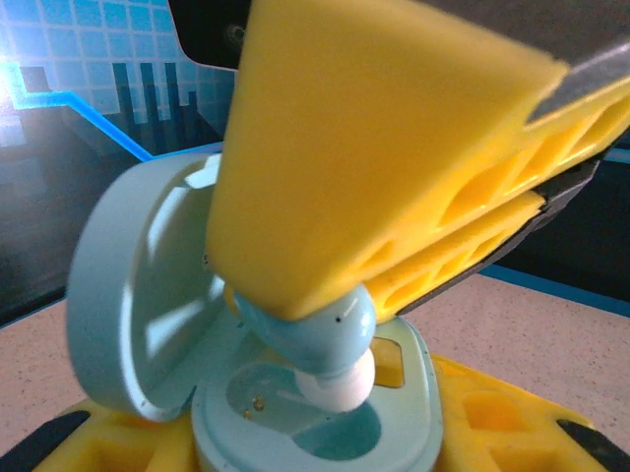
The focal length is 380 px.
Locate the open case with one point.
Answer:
(148, 285)

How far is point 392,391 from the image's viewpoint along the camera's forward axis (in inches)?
2.40

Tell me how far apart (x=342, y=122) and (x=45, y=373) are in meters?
0.492

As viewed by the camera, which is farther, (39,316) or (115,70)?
(115,70)

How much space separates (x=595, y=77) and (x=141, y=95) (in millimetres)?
638

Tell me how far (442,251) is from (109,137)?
1.947ft

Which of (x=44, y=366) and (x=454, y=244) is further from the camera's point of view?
(x=44, y=366)

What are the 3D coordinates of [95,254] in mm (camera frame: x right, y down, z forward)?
(-24, 2, 42)

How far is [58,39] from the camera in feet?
1.513

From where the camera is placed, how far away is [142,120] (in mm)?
583

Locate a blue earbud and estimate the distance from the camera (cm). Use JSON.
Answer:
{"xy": [317, 339], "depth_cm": 4.5}

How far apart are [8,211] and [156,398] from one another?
21.35 inches

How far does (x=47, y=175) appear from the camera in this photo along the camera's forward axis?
0.490 meters

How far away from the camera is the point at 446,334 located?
486 mm

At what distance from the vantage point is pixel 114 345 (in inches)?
1.69

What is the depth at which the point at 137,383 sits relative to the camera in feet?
0.160

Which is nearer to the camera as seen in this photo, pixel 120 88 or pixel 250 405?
pixel 250 405

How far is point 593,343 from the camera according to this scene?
47.8 cm

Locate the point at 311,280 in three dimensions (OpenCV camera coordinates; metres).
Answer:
(0.000, 0.005, 0.041)
